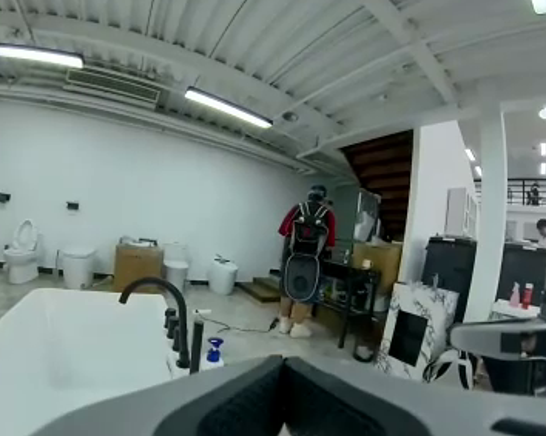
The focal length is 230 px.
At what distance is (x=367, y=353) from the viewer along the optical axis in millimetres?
1865

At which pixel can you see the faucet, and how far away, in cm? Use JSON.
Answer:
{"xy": [182, 321], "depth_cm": 63.2}

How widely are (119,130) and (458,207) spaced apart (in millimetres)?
5350

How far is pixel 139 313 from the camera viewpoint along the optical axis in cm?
105.6

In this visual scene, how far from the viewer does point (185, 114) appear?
3898mm

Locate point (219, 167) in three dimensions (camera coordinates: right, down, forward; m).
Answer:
(-0.965, -0.934, 4.200)

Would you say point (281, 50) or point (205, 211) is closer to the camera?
point (281, 50)

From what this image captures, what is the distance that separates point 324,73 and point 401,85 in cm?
87.0

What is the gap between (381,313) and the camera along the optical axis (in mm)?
2445

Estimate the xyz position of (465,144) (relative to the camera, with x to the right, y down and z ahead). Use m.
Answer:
(3.930, -1.658, 3.927)

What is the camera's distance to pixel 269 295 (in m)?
3.623

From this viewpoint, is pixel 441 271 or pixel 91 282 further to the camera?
pixel 91 282

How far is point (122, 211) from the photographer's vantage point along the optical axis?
130.55 inches

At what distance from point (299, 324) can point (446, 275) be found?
1.691 m

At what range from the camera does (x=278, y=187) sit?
192.57 inches

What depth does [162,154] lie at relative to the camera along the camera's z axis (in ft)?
11.998

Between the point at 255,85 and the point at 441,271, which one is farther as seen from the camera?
the point at 255,85

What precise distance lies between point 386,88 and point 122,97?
3.348 m
